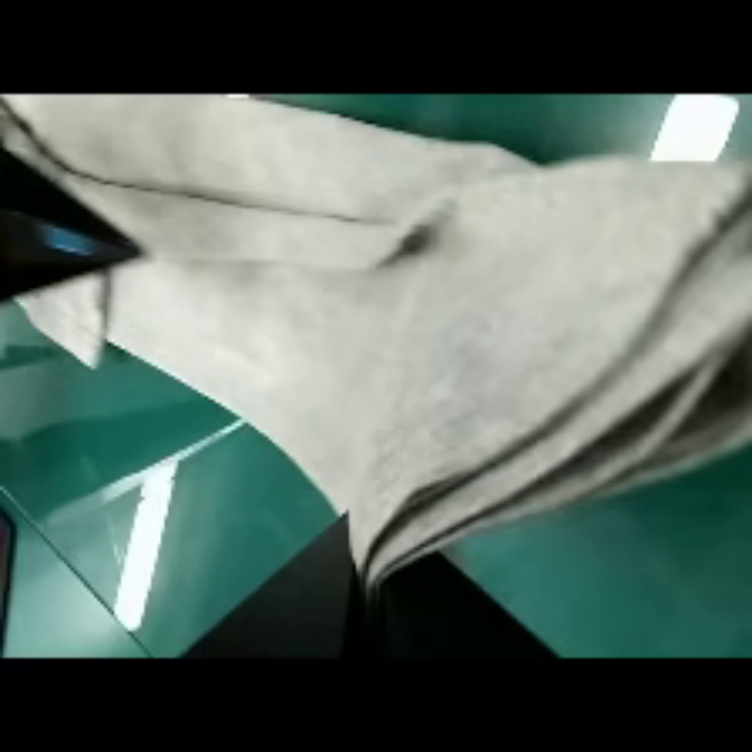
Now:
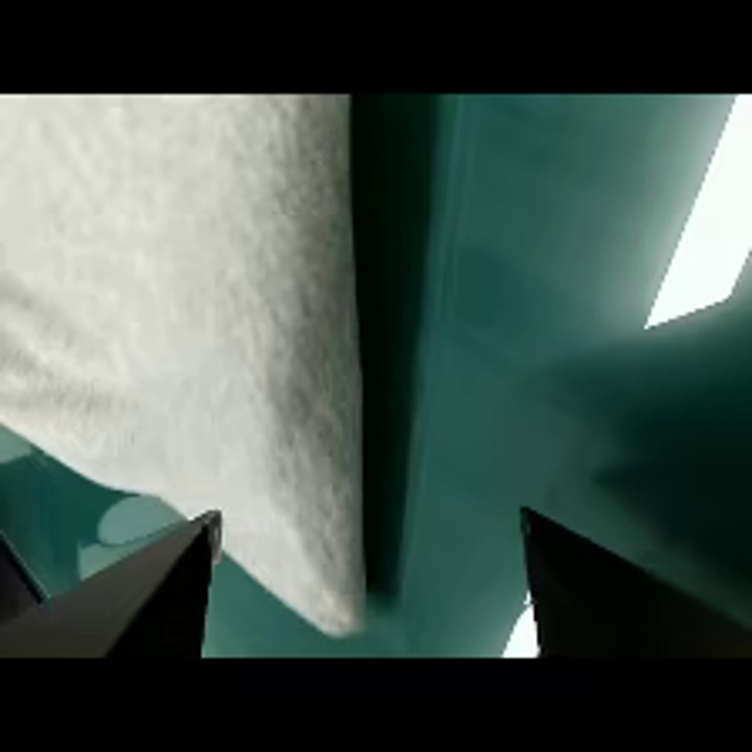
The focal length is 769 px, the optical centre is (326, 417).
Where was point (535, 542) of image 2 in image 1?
on the gripper
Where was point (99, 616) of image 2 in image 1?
on the gripper
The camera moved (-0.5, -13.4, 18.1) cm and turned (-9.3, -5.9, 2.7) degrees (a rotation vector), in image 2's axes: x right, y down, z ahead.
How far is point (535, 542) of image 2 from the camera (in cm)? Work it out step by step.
In image 1: it moves with the camera, so can't triangulate
Depth by eye ≈ 16.0 cm
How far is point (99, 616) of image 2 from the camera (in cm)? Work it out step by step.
In image 1: it moves with the camera, so can't triangulate
Depth by eye ≈ 11.4 cm
